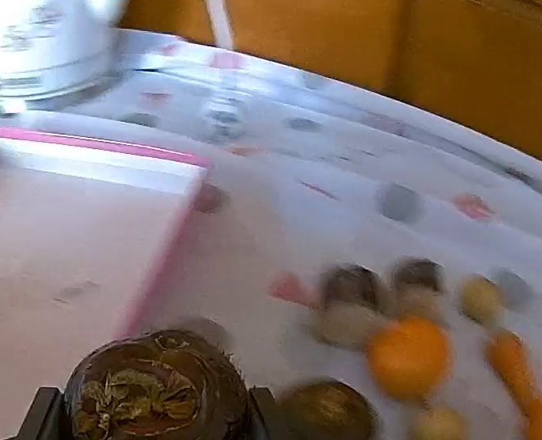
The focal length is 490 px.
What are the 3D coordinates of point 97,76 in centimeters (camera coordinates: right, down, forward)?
(-16.3, -14.3, 44.7)

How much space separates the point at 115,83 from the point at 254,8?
0.534 feet

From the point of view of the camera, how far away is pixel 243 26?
489mm

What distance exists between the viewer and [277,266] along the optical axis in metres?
0.285

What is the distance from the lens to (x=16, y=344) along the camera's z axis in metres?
0.206

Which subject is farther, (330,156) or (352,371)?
(330,156)

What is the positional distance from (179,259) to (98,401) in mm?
183

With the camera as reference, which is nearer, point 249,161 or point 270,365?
point 270,365

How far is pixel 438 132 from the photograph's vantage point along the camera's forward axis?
44.7 cm

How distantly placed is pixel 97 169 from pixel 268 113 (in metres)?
0.186

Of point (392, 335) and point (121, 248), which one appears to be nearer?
point (392, 335)

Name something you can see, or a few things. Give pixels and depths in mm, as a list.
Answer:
- dark brown round fruit [155, 414]: 93 mm

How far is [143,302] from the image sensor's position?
21.7 cm

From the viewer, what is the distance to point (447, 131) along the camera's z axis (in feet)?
1.460

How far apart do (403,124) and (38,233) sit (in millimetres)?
337

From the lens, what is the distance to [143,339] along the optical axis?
10.7 cm

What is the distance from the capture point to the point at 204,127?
0.410 metres

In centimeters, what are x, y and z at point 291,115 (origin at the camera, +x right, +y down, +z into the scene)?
(2.1, -9.6, 45.2)
